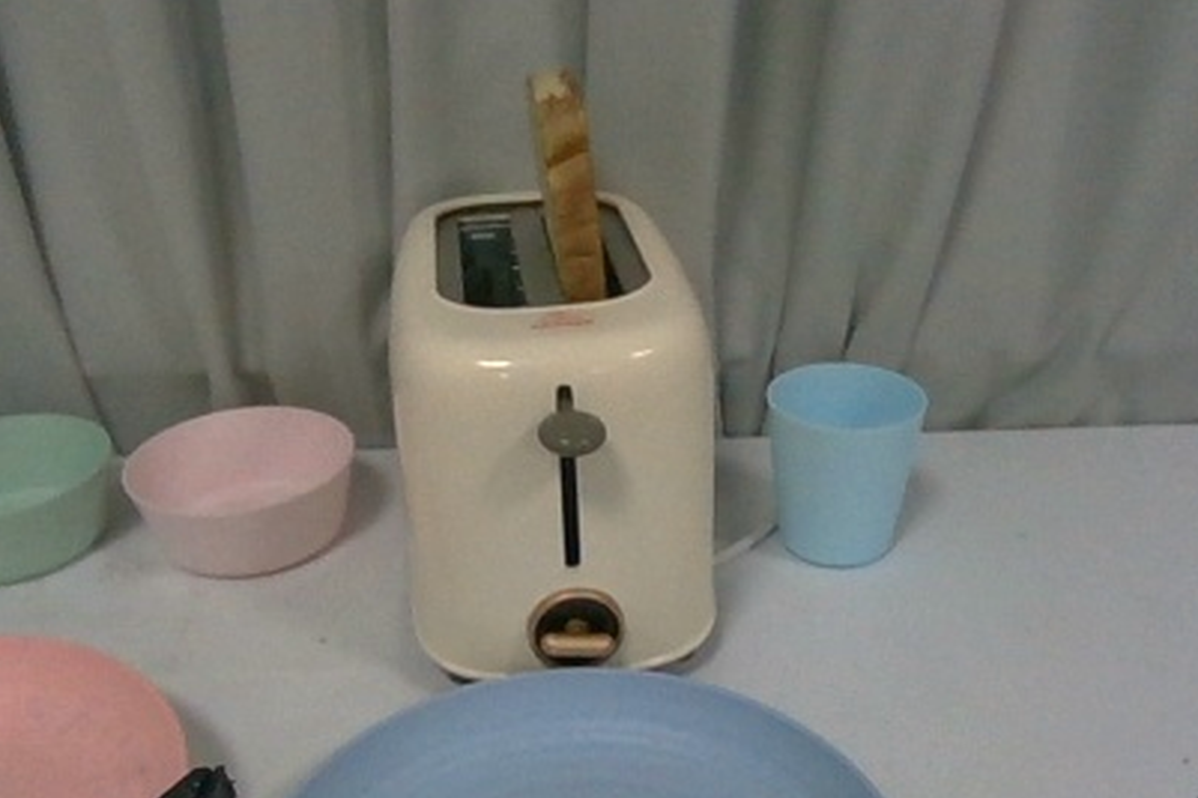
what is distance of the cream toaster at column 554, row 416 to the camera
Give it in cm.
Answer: Around 43 centimetres
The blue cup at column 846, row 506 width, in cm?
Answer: Around 7 centimetres
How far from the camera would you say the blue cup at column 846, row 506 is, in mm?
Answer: Around 578 millimetres
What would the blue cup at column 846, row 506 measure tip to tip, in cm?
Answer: Around 11 centimetres
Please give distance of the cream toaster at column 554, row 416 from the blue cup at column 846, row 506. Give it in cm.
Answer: Around 21 centimetres
